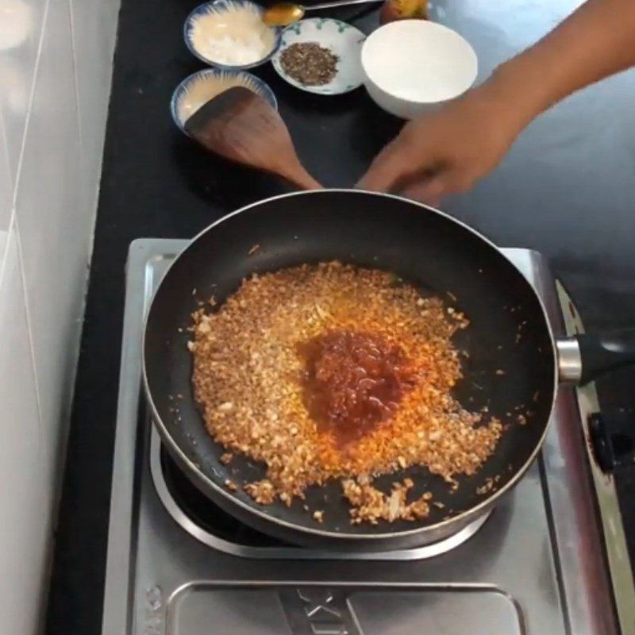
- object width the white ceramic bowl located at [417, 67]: 11 cm.
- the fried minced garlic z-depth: 107 cm.
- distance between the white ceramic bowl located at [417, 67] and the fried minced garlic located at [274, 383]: 40 cm.
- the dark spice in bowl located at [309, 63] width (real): 5 cm.
